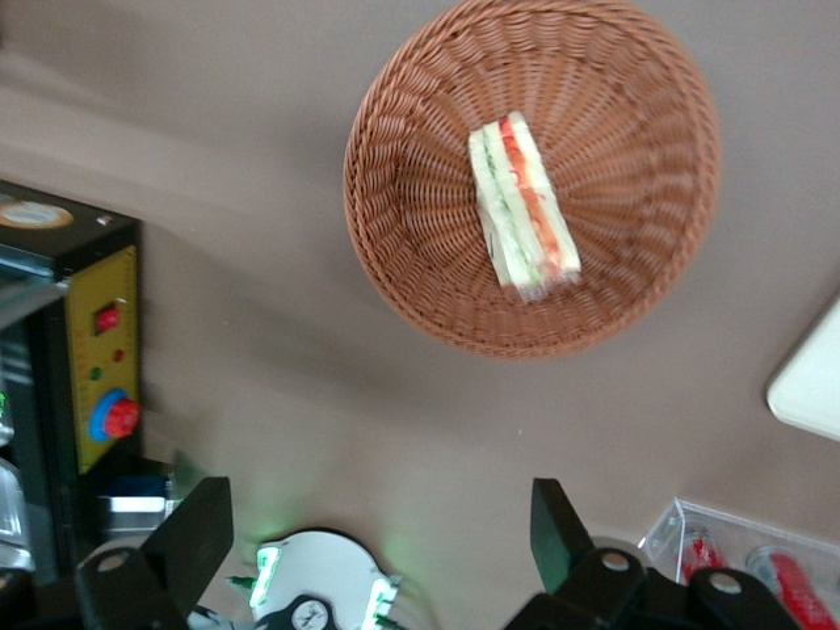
- Write the position of the sandwich relative to the camera as x, y, z, in cm, using the axes x right, y down, z forward.
= [7.4, -8.6, 37.3]
